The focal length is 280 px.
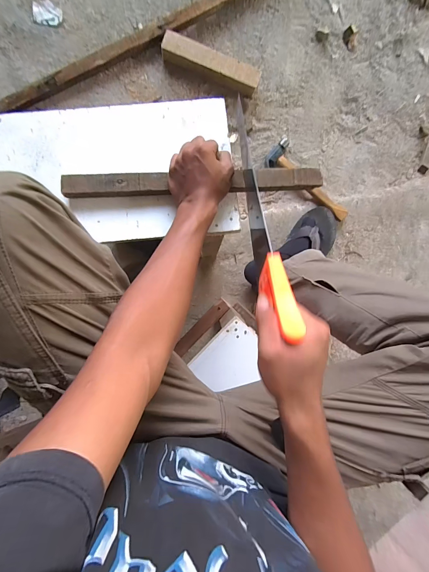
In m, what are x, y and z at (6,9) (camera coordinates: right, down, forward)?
(-0.492, -0.652, 0.660)

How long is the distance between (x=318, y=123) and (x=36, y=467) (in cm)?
83.6

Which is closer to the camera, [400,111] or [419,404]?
[419,404]

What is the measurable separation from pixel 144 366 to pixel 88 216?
0.964 feet

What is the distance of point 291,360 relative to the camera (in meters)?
0.261

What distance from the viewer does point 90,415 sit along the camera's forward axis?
197 mm

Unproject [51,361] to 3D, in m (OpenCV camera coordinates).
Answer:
(-0.163, 0.075, 0.279)

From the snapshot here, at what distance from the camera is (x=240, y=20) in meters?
0.683

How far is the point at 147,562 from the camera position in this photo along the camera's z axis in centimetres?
18.1

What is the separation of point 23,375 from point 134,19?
0.828m

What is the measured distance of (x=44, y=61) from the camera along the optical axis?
67.4 cm

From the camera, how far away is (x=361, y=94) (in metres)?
0.708

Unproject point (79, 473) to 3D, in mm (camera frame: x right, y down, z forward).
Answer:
(-80, 112, 167)

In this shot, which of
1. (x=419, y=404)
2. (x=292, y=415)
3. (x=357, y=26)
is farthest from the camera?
(x=357, y=26)

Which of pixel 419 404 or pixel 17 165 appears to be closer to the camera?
pixel 419 404

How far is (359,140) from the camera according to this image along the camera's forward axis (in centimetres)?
71.6

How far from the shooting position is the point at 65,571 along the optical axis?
14.0 cm

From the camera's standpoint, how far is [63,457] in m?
0.171

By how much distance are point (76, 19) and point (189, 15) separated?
0.270 meters

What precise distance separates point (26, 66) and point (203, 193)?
25.68 inches

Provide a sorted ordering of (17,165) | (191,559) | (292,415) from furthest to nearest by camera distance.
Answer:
1. (17,165)
2. (292,415)
3. (191,559)

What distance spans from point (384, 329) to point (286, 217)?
1.250 ft
